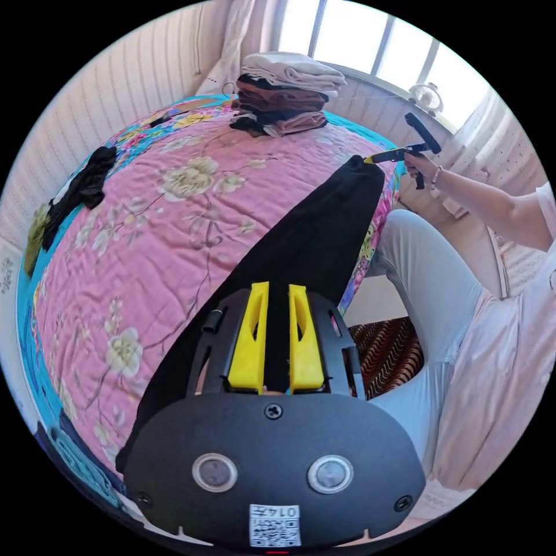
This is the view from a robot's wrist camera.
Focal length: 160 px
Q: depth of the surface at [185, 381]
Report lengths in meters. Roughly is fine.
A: 0.18 m or so.
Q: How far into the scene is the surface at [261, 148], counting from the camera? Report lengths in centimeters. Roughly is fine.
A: About 39 cm.
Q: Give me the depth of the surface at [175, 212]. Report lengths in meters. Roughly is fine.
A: It's roughly 0.30 m from the lens.
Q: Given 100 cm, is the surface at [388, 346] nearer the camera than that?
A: yes
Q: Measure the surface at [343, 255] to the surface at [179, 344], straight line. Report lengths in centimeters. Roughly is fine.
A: Best guess: 32 cm.
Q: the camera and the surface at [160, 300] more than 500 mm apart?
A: no
